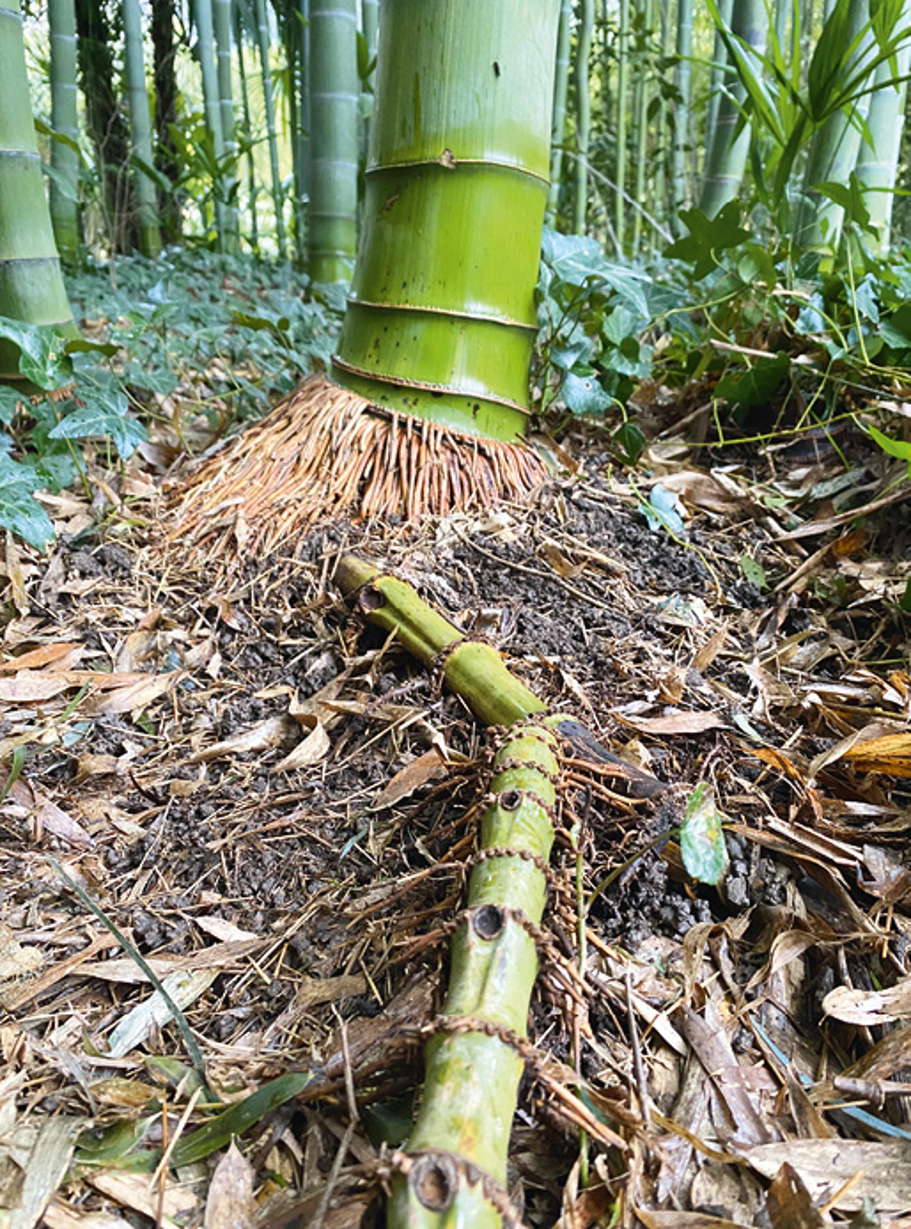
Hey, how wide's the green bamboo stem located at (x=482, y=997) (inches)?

About 1.0 inches

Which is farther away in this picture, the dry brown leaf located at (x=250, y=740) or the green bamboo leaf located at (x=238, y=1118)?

The dry brown leaf

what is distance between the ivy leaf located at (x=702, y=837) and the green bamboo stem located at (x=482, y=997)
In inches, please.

About 4.4 inches

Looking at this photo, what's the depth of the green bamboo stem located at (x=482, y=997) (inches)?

About 16.0 inches

